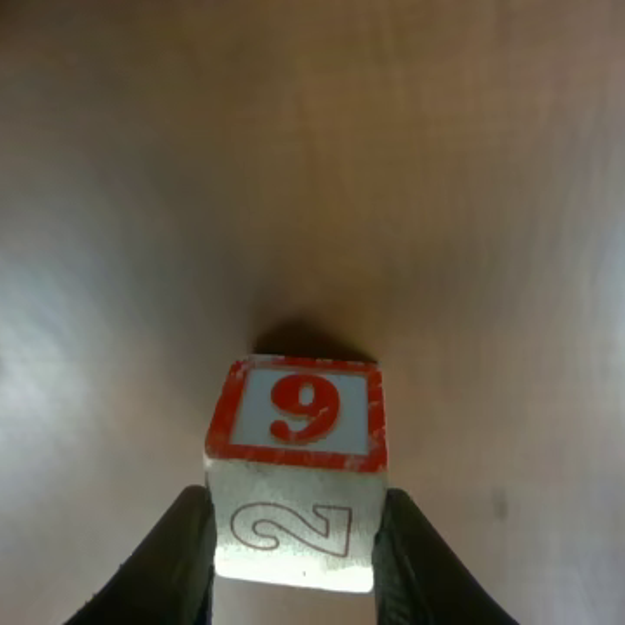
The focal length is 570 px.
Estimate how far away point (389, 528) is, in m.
0.080
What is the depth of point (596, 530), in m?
0.123
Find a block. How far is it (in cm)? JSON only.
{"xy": [296, 445], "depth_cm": 9.0}
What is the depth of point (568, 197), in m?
0.090
